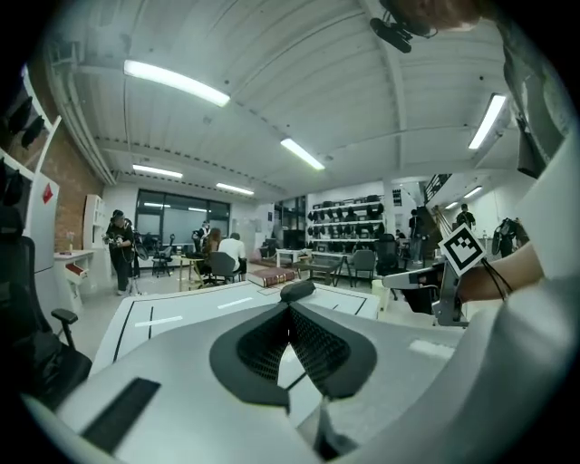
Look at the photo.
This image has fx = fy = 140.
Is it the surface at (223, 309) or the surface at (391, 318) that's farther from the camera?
The surface at (391, 318)
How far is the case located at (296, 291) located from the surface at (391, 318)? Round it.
Approx. 1.8 m
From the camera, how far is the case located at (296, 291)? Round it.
Approx. 0.5 m
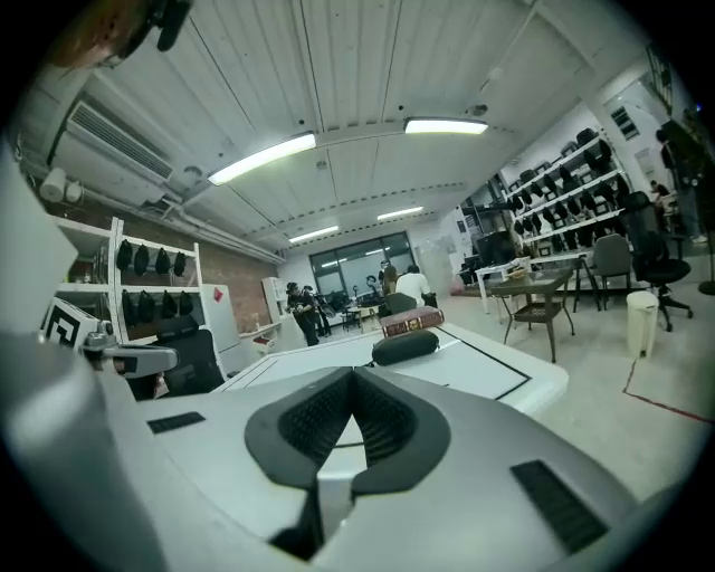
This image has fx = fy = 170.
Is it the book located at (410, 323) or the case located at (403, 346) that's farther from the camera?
The book
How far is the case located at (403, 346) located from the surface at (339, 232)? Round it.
Approx. 4.2 m
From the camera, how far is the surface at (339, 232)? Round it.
Approx. 4.3 m
